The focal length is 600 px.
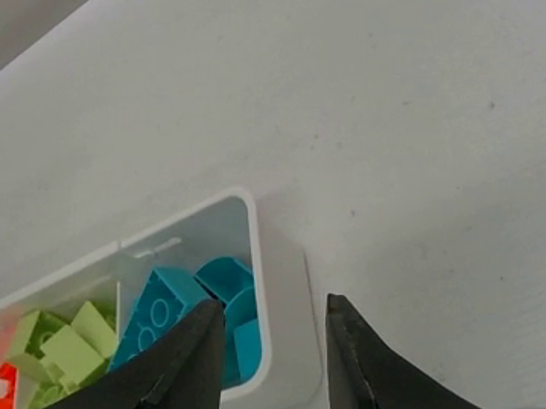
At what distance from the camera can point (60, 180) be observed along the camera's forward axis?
19.59 inches

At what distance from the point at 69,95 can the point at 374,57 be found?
309 mm

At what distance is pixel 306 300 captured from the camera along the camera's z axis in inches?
11.91

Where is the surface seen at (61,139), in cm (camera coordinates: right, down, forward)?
(-18.0, -5.5, 52.1)

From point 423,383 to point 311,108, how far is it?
11.33 inches

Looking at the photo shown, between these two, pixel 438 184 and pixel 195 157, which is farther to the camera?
pixel 195 157

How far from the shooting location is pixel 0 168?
1.860ft

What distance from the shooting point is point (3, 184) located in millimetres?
551

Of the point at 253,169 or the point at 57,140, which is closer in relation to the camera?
the point at 253,169

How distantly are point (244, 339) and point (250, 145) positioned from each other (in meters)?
0.14

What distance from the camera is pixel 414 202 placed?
0.977 feet

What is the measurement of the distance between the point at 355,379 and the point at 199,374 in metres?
0.04

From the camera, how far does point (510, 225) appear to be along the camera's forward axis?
0.27m

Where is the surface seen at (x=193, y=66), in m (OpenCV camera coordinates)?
(-0.058, -0.102, 0.451)

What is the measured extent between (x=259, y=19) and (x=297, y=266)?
0.20 meters

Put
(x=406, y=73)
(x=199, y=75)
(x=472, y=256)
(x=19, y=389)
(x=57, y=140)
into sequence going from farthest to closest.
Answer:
(x=57, y=140), (x=199, y=75), (x=19, y=389), (x=406, y=73), (x=472, y=256)

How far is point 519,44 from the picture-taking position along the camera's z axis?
29.9 centimetres

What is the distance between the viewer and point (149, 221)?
1.348ft

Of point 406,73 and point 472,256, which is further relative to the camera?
point 406,73

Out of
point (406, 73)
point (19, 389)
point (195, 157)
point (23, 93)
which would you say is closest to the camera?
point (406, 73)

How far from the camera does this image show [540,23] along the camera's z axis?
0.30m

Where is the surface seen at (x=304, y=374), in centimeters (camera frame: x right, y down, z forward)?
(1.5, 7.9, 27.4)

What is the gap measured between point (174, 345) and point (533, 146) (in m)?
0.22
